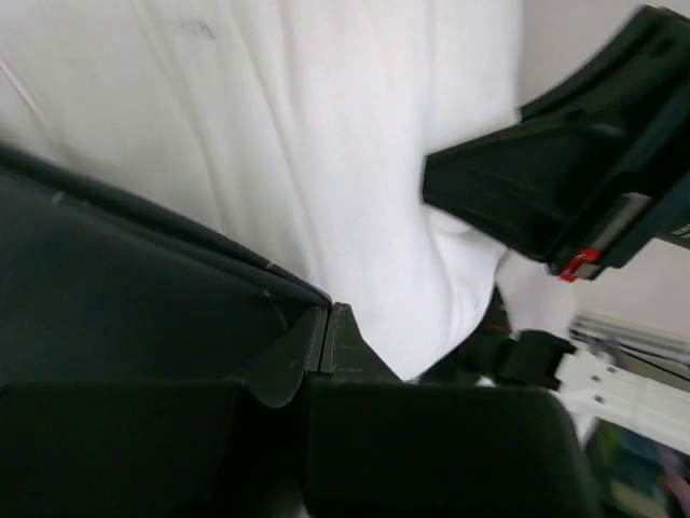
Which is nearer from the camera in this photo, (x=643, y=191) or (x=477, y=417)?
(x=477, y=417)

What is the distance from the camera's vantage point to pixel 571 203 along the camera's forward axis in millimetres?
182

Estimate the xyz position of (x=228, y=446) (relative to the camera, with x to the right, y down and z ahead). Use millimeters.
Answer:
(-11, 17, 39)

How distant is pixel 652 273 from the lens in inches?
25.91

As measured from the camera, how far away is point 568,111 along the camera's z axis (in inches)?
6.52

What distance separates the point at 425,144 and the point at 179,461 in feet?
0.621

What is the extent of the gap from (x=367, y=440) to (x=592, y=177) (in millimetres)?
179

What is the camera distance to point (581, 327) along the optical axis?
2.611ft

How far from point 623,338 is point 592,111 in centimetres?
74.5

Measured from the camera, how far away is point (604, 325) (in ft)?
2.570

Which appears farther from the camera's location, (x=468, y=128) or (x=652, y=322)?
(x=652, y=322)

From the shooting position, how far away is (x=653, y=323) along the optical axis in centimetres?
72.8

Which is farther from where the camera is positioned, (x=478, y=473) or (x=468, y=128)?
(x=468, y=128)

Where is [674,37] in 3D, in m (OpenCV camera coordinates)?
(0.113, -0.078, 0.145)

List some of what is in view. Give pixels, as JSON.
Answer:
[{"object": "pillow", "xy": [325, 141]}, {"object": "dark pillowcase", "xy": [109, 281]}]

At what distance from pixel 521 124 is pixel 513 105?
21mm

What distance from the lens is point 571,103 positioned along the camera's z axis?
0.553 feet

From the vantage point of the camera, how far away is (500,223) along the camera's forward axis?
20.1 cm
